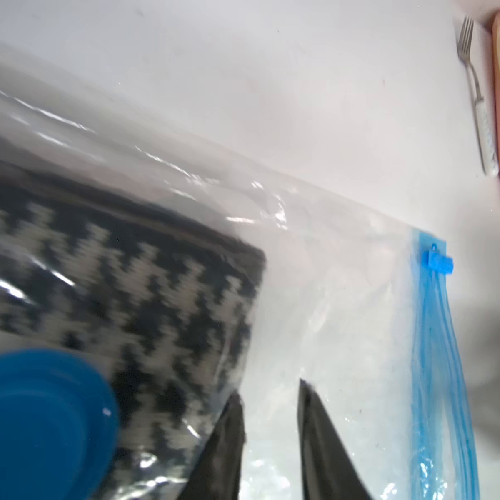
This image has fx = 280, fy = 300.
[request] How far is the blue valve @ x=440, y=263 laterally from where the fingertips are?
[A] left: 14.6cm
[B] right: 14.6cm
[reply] B
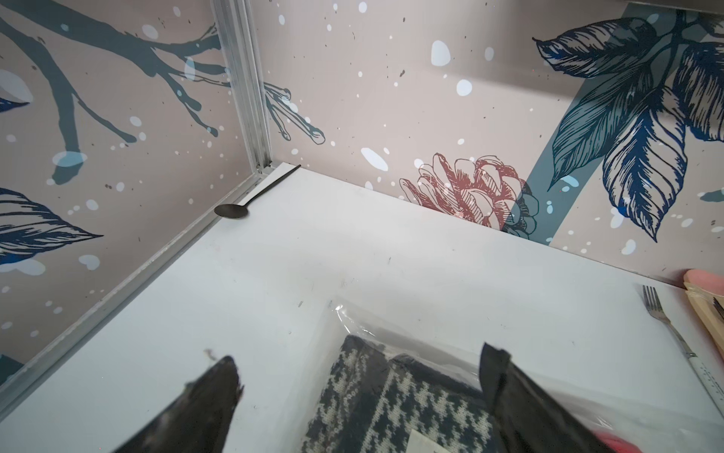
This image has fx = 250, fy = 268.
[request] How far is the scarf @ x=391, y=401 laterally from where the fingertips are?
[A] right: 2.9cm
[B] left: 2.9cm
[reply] A
